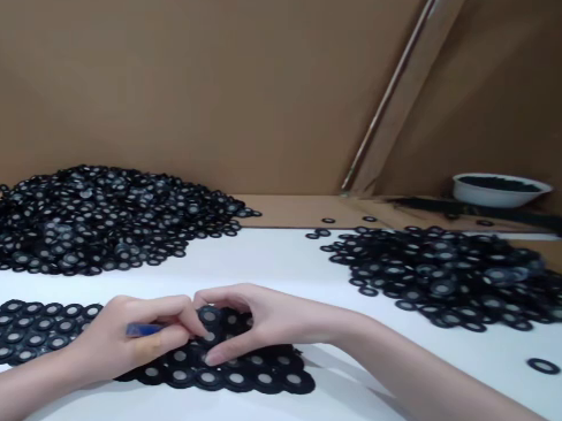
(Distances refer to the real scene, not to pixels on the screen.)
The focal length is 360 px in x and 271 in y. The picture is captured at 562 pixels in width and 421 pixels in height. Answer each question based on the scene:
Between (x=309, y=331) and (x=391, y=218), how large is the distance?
1.462 ft

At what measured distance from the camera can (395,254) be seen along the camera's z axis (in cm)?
51.9

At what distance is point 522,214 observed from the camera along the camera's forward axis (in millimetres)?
780

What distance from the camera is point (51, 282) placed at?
0.353 metres

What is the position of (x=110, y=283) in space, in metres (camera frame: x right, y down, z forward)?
(-0.181, 0.106, 0.374)

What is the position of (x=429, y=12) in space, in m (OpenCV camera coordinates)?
(0.165, -0.337, 0.669)

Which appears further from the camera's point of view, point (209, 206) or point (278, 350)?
point (209, 206)

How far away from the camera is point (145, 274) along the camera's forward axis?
412mm

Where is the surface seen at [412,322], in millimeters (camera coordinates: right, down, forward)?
(121, 149, 425)

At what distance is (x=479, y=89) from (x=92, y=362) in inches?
29.07

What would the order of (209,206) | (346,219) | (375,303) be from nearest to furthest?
(375,303), (209,206), (346,219)

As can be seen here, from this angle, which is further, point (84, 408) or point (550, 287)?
point (550, 287)

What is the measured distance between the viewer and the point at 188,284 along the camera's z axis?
0.410 meters

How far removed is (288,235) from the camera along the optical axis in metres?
0.592

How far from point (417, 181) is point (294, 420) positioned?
0.612 meters

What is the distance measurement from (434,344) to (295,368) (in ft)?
0.460

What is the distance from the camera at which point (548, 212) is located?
2.604 ft

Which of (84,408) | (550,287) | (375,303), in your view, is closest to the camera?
(84,408)

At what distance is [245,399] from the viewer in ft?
0.871

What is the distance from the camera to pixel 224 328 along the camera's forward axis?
1.021 feet

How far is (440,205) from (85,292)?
2.063ft

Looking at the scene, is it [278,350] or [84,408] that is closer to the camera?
[84,408]

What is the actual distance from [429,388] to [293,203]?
49.7cm
